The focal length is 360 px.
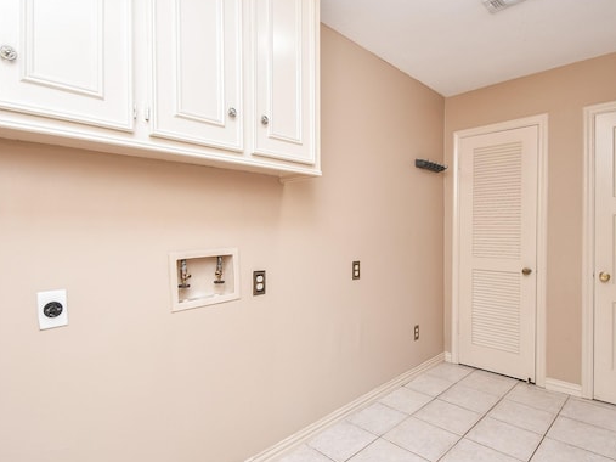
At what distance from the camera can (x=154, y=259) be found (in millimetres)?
1546

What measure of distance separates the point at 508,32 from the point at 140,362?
108 inches

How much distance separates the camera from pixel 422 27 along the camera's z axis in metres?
2.23

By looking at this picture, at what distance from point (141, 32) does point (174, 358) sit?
1.27 metres

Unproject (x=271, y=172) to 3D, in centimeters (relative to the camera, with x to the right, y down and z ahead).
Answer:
(-18, -29, 184)

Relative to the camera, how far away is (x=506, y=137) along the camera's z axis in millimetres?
2970

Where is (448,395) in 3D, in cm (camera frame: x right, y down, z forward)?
(107, 125, 266)

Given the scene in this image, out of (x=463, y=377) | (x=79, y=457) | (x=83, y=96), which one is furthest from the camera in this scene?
(x=463, y=377)

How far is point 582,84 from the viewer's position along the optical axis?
103 inches

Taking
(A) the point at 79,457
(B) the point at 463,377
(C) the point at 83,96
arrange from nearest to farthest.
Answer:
(C) the point at 83,96 < (A) the point at 79,457 < (B) the point at 463,377

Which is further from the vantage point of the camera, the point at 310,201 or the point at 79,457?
the point at 310,201

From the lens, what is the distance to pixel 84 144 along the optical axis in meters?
1.25

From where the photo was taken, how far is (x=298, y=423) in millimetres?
2094

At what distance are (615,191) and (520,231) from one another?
67cm

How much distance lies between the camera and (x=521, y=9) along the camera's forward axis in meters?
2.02

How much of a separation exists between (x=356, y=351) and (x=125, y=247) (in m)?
1.65

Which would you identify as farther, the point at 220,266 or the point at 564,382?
the point at 564,382

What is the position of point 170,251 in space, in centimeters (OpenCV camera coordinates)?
(-59, 9, 159)

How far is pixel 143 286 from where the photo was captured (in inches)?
59.7

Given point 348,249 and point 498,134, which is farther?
point 498,134

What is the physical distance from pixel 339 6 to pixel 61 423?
234 centimetres

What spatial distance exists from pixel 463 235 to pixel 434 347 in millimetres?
1058

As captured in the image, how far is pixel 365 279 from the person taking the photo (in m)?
2.55
